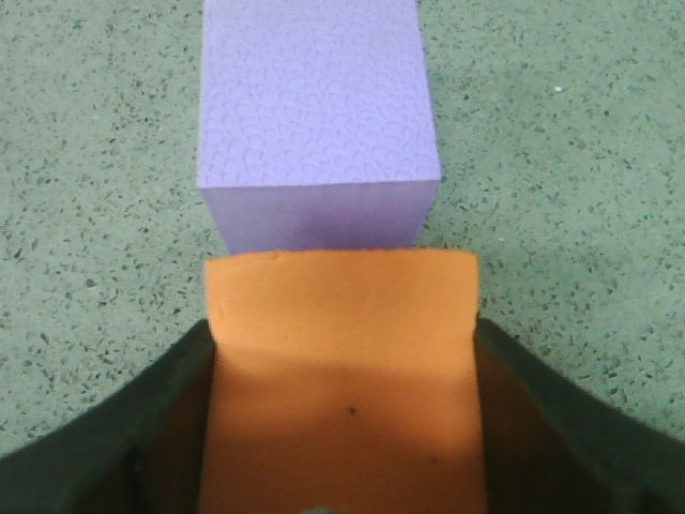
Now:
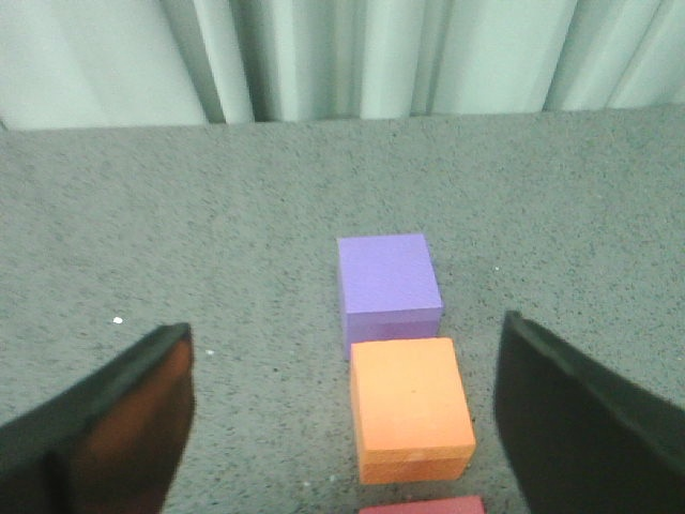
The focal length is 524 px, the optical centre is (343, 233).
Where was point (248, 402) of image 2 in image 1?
[28, 346]
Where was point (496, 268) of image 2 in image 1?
[556, 88]
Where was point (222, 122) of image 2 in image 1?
out of view
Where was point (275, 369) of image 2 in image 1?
[90, 282]
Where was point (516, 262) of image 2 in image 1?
[597, 78]
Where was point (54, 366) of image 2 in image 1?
out of view
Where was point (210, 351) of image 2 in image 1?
out of view
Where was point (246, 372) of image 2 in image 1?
[30, 285]
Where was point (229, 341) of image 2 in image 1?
[5, 218]
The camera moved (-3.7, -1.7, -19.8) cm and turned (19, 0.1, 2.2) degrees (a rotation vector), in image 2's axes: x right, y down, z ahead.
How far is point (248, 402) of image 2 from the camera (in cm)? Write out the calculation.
Same point in image 1: (28, 346)
Lens distortion: small
With the camera's turn undone = (28, 346) rotated by (-19, -0.1, -2.2) degrees = (-11, 565)
Parallax in x = -11 − 248 = -259 px
Pixels from centre = -11 − 343 = -354 px
Depth = (focal length × move right − pixels from centre × move ahead) / parallax = (524 × (-3.7) − (-354) × (-19.8)) / (-259) = (-1938.8 − 7009.2) / (-259) = -8948 / (-259) = 34.5 cm
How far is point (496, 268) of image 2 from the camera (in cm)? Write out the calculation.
Same point in image 1: (556, 88)
Lens distortion: small
With the camera's turn undone = (556, 88) rotated by (-19, -0.1, -2.2) degrees = (545, 258)
Parallax in x = 545 − 496 = 49 px
Pixels from centre = 545 − 343 = 202 px
Depth = (focal length × move right − pixels from centre × move ahead) / parallax = (524 × (-3.7) − 202 × (-19.8)) / 49 = (-1938.8 − (-3999.6)) / 49 = 2060.8 / 49 = 42.1 cm
